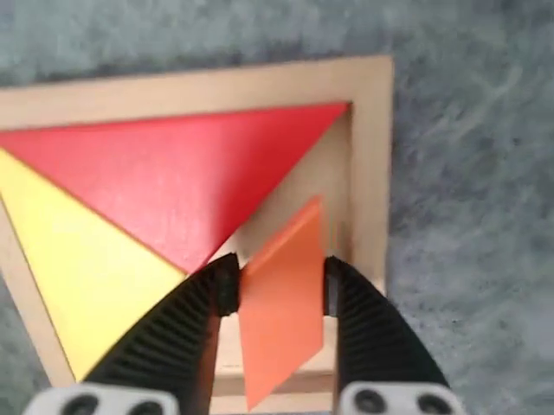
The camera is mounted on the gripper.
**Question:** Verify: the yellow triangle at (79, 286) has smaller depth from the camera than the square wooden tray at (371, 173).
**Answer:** No

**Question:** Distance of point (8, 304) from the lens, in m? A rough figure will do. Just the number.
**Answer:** 0.15

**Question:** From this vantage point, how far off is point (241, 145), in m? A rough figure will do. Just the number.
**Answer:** 0.11

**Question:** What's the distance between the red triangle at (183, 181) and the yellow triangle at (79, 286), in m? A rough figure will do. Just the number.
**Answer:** 0.06

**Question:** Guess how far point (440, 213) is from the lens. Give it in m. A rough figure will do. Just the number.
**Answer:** 0.12

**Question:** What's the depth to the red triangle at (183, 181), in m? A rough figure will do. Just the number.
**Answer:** 0.12

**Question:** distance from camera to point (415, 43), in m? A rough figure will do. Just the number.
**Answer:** 0.10

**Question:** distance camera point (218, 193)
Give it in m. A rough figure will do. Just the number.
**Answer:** 0.12

